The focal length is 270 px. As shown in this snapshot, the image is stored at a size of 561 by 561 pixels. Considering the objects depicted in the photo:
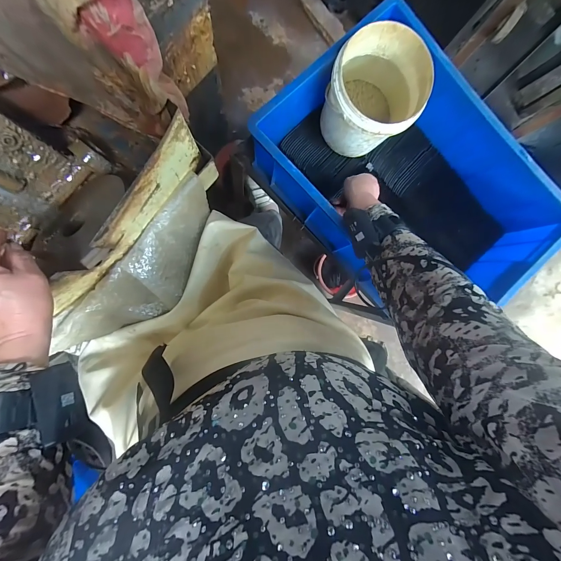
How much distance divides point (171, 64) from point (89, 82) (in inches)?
8.94

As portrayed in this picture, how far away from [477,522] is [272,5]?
1678mm

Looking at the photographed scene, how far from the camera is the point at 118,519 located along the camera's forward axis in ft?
0.494

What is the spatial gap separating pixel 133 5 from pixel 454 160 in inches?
23.46

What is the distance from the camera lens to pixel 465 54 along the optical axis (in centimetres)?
92.4

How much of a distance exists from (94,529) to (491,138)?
70.4 centimetres

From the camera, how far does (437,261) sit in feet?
0.991

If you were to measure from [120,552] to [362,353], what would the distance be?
0.304 m

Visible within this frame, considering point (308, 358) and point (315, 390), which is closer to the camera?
point (315, 390)

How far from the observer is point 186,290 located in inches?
20.03

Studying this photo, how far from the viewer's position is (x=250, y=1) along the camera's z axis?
3.841ft

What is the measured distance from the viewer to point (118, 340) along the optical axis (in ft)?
1.930

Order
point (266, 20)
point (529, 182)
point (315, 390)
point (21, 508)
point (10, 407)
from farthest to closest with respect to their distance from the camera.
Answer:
point (266, 20) > point (529, 182) > point (10, 407) > point (21, 508) > point (315, 390)

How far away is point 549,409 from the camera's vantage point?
139 mm

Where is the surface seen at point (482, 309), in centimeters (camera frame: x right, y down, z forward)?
(17.5, 2.5, 23.7)

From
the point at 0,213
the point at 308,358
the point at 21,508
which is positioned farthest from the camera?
the point at 0,213

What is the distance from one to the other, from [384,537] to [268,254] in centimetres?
46.6

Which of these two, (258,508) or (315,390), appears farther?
(315,390)

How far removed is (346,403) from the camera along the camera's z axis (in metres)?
0.167

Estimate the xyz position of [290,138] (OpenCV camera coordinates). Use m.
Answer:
(0.021, -0.291, 0.562)

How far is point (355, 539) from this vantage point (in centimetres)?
11.8

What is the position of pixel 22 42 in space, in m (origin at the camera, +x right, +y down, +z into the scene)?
(-0.308, -0.283, 0.325)

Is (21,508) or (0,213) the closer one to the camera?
(21,508)
